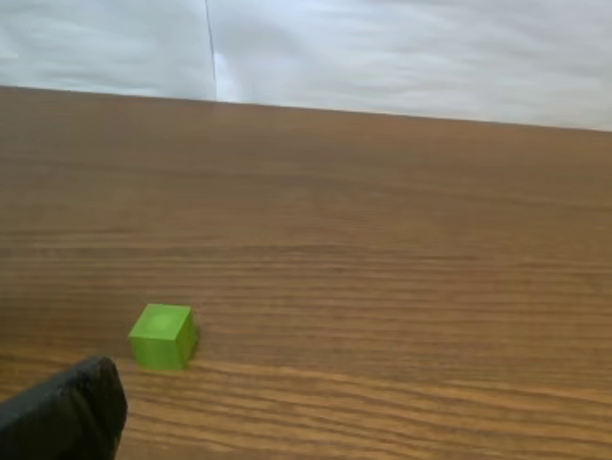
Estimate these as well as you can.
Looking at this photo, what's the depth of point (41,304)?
~37.8 cm

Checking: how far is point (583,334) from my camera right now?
~32.9 cm

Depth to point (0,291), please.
~39.1 cm

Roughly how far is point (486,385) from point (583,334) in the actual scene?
~8.4 cm

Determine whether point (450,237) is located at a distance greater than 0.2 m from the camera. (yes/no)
yes

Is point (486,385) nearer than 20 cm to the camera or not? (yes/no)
no

